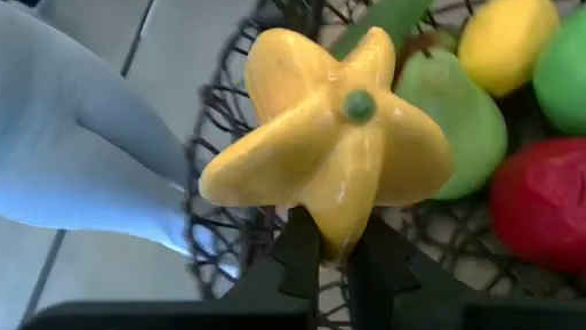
Query: the camera and point (279, 186) less than 20cm apart? True or false?
Result: true
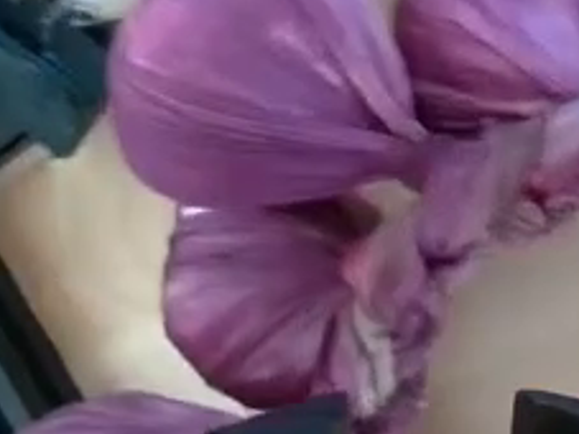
Query: the camera and point (383, 34) less than 14cm apart? True or false?
Result: true
